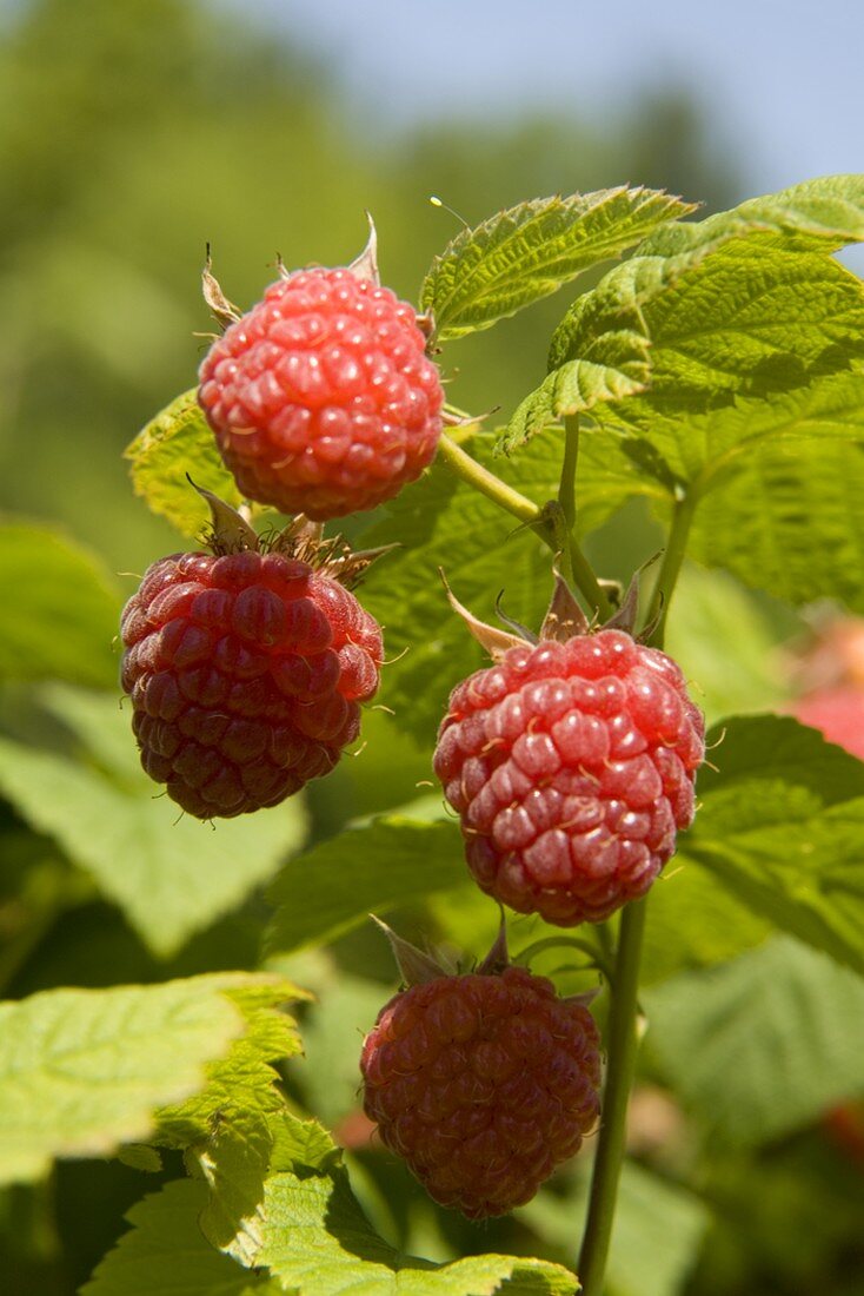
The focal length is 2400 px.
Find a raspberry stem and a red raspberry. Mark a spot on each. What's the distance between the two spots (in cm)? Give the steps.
Raspberry stem: at (529, 518), depth ~ 16.6 cm
Red raspberry: at (570, 773), depth ~ 15.7 cm
Gap across the image ~ 1.7 cm
Depth gap = 16.6 - 15.7 = 0.9 cm
Distance = sqrt(gap across the image**2 + depth gap**2) = sqrt(1.7**2 + 0.9**2) = 1.9 cm
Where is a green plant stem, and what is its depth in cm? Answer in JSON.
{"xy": [624, 989], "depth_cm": 17.7}
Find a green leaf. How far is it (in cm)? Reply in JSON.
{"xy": [469, 572], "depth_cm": 19.1}
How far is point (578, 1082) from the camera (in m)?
0.168
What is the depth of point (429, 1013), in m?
0.170
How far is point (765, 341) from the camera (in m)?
0.171
